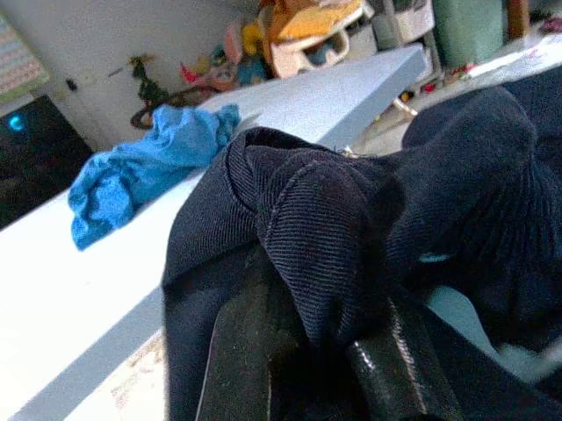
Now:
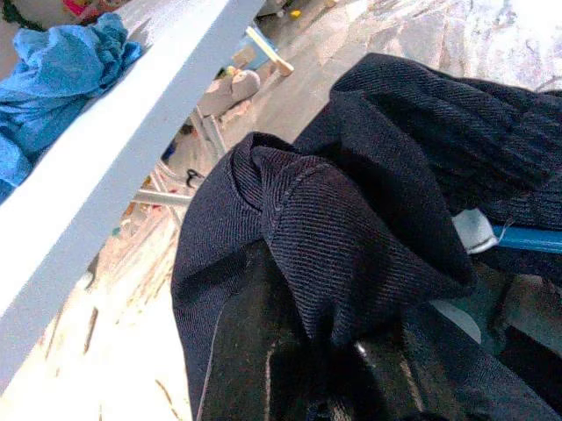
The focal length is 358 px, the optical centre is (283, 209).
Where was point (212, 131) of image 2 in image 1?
hidden
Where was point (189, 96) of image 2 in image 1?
hidden
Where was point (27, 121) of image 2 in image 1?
[144, 177]
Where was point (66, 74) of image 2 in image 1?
[188, 148]
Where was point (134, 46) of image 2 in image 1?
hidden
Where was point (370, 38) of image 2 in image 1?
hidden
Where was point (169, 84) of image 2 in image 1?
hidden
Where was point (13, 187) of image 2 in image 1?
[114, 227]
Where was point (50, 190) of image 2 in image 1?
[148, 243]
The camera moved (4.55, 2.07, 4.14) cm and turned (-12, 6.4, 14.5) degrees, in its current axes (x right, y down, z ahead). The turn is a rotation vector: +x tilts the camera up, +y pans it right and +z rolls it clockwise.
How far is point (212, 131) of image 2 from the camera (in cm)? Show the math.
In image 1: hidden, so can't triangulate
Estimated depth ≈ 81.1 cm
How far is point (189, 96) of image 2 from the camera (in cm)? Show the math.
In image 1: hidden, so can't triangulate
Estimated depth ≈ 43.0 cm
